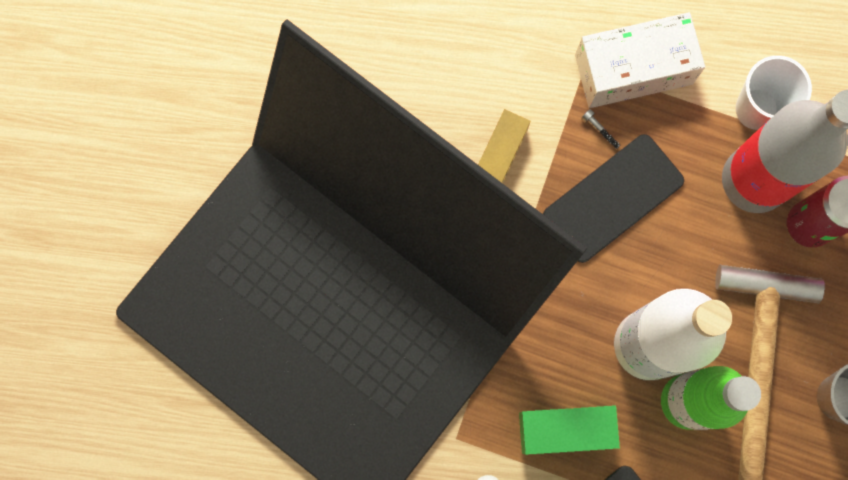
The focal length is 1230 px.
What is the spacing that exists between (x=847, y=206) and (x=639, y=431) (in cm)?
31.8

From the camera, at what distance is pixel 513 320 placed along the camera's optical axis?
127.8cm

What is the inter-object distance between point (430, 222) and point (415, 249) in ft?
0.20

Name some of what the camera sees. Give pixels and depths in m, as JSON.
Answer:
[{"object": "hammer", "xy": [763, 346], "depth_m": 1.303}]

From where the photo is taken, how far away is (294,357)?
1315 millimetres

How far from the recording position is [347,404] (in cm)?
130.7

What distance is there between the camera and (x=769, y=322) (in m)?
1.31

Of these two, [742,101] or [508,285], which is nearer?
[508,285]

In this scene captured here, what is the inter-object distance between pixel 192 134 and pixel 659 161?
0.52 metres

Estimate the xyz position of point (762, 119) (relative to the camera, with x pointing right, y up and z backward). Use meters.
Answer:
(0.357, 0.127, -1.302)

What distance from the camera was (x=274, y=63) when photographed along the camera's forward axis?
1219 mm

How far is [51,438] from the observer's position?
1.31 metres

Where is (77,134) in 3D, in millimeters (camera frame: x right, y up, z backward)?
(-384, 117, -1366)

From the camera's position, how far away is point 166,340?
131.8 centimetres

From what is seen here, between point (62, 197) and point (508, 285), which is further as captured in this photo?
point (62, 197)

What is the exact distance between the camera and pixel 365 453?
1299mm

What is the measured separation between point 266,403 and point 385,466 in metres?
0.14
